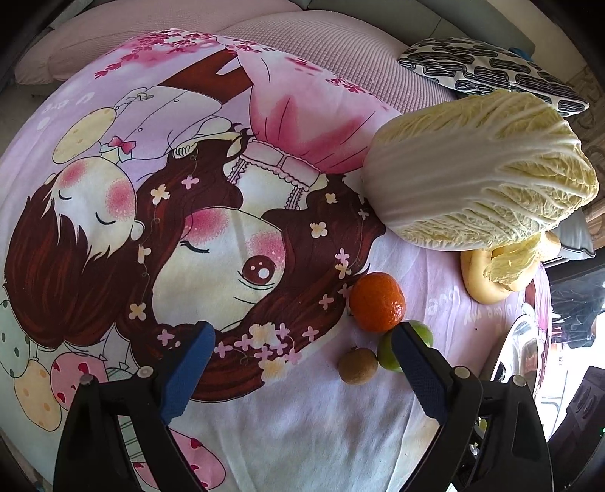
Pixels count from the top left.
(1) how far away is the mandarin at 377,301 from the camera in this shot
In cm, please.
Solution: 13.5
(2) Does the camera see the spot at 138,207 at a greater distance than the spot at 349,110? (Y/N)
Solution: N
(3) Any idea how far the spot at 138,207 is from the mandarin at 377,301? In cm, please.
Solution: 16.5
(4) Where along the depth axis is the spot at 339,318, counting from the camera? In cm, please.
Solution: 15.5
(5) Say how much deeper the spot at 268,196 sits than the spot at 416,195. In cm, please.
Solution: 3.1
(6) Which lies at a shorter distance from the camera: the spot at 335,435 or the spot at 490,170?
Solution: spot at 490,170
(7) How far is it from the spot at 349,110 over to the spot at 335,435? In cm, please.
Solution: 30.5
